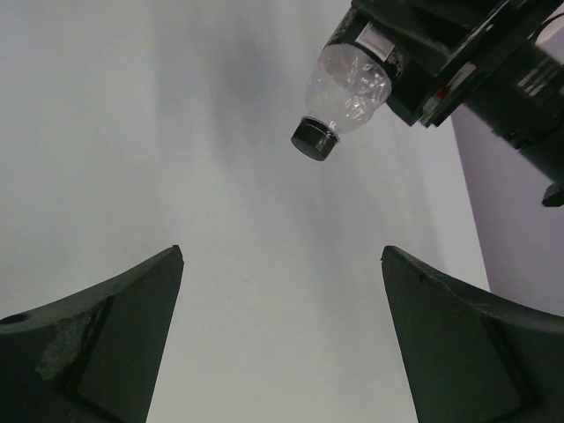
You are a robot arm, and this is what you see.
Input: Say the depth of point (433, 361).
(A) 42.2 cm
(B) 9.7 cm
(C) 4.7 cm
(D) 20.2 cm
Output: (B)
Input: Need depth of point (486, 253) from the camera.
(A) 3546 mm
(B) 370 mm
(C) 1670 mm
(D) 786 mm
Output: (D)
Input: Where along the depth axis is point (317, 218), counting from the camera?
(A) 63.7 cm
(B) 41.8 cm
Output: (B)
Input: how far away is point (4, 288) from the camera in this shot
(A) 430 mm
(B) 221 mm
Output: (B)
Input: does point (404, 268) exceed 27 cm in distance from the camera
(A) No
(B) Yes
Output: (A)
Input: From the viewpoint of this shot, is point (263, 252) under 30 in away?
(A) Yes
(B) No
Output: (A)
